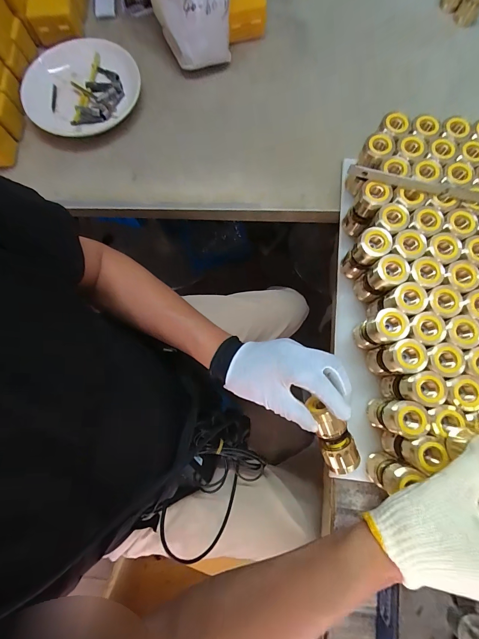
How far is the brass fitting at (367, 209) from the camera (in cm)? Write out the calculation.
Edges: (388, 185), (345, 232)
Real size ≈ 9.4 cm
Apparent size = √((388 - 345)² + (232 - 185)²) = 64 px
Focal length ≈ 300 px
Distance = focal length × real size / apparent size = 300 × 9.4 / 64 = 44.1 cm
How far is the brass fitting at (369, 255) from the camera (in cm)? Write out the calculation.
Edges: (341, 269), (389, 232)
Real size ≈ 8.7 cm
Apparent size = √((389 - 341)² + (269 - 232)²) = 61 px
Distance = focal length × real size / apparent size = 300 × 8.7 / 61 = 42.8 cm
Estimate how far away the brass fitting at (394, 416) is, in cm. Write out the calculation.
Edges: (367, 417), (429, 421)
Real size ≈ 8.0 cm
Apparent size = √((429 - 367)² + (421 - 417)²) = 62 px
Distance = focal length × real size / apparent size = 300 × 8.0 / 62 = 38.7 cm
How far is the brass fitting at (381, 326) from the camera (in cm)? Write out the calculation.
Edges: (353, 337), (409, 320)
Real size ≈ 7.9 cm
Apparent size = √((409 - 353)² + (337 - 320)²) = 59 px
Distance = focal length × real size / apparent size = 300 × 7.9 / 59 = 40.2 cm
